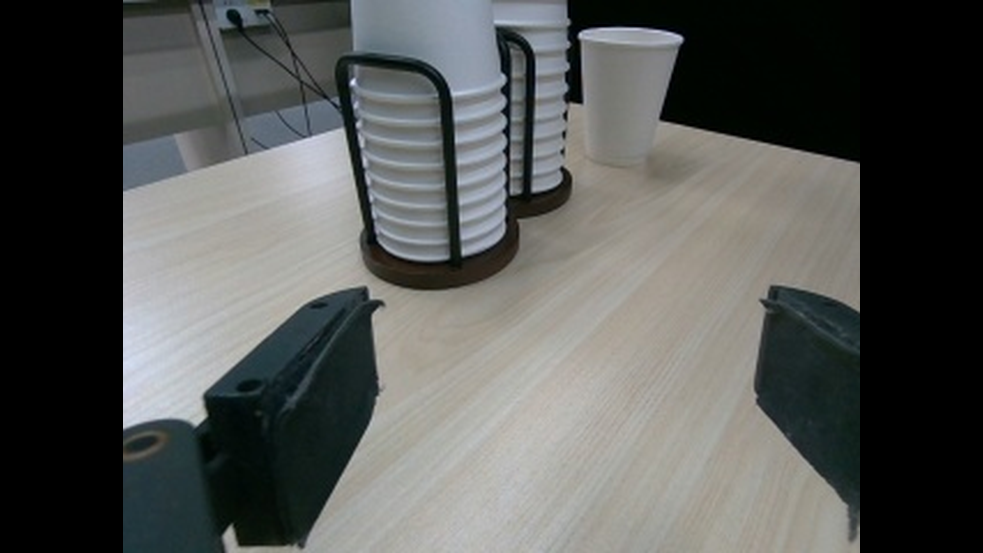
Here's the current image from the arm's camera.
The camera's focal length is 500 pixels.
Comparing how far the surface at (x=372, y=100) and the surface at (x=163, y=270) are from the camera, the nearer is the surface at (x=372, y=100).
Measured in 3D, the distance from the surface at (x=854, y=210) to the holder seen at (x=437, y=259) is 330 millimetres.
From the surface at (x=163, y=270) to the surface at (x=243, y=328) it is 94 millimetres.
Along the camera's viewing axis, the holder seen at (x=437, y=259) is 295 millimetres out.
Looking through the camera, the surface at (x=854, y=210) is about 373 millimetres away.
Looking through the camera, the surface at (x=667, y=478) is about 191 millimetres away.
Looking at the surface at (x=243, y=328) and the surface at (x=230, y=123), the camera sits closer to the surface at (x=243, y=328).
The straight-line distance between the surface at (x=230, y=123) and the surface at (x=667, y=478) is 1520 millimetres.
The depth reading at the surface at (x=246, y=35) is 1310 millimetres.
